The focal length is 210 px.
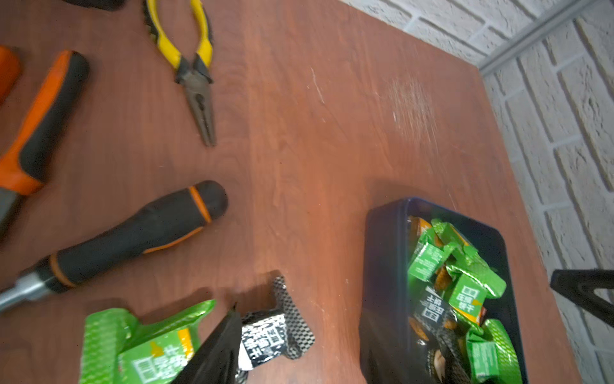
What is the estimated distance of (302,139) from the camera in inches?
10.48

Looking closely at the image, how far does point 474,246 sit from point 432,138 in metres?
0.19

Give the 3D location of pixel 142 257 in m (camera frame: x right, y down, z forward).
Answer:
(-0.128, 0.044, 0.171)

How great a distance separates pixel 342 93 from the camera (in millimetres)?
318

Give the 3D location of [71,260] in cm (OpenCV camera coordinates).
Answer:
(-14.7, 3.7, 13.6)

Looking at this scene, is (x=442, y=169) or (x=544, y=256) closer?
(x=442, y=169)

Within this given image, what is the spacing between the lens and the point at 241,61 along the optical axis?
0.845ft

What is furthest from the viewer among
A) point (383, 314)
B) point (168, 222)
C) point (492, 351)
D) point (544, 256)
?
point (544, 256)

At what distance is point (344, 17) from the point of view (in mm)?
371

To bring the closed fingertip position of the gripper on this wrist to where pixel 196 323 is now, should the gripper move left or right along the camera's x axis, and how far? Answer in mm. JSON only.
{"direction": "left", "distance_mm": 82}

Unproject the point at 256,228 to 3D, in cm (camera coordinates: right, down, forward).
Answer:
(-4.5, 2.9, 21.4)

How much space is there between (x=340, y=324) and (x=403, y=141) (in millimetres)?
273

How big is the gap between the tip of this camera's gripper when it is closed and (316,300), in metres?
0.14

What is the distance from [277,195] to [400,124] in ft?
0.84

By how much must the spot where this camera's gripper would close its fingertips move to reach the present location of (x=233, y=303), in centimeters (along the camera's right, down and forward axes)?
(-6.1, 3.6, 9.4)

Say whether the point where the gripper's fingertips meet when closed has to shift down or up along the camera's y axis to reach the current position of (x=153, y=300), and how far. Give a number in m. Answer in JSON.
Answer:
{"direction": "down", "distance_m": 0.024}

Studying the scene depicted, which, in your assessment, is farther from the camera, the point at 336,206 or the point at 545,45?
the point at 545,45

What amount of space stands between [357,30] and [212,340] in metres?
0.46

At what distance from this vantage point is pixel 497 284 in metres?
0.26

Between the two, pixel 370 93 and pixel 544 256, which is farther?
pixel 544 256

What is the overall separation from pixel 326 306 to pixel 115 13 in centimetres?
34.4

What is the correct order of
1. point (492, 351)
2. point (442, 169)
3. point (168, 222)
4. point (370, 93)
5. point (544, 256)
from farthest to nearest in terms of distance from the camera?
point (544, 256), point (442, 169), point (370, 93), point (492, 351), point (168, 222)

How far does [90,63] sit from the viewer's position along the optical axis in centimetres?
19.0

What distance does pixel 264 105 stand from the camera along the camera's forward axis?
0.840 ft

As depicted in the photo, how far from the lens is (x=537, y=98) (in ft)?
1.66

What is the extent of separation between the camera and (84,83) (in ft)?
0.60

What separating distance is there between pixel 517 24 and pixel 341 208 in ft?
2.08
